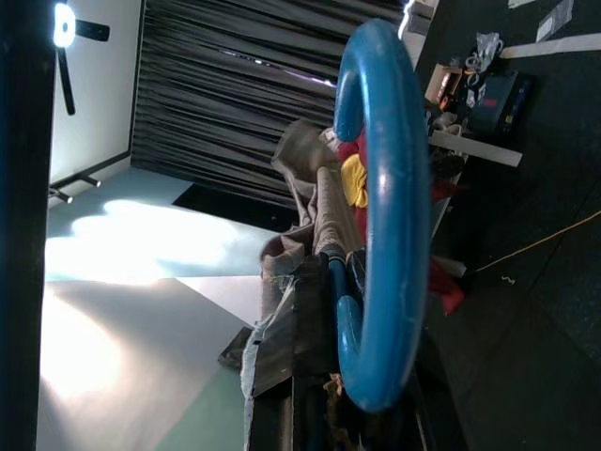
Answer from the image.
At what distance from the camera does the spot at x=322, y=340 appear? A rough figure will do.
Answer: Roughly 7 centimetres from the viewpoint.
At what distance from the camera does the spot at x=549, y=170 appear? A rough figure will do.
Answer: Roughly 108 centimetres from the viewpoint.
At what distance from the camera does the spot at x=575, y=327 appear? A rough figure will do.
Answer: Roughly 88 centimetres from the viewpoint.
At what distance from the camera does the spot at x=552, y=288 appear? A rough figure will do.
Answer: Roughly 97 centimetres from the viewpoint.
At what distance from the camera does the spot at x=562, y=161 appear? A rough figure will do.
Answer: Roughly 104 centimetres from the viewpoint.
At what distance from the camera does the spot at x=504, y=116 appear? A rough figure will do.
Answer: Roughly 127 centimetres from the viewpoint.
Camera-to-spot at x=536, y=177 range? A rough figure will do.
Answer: About 112 centimetres from the camera.
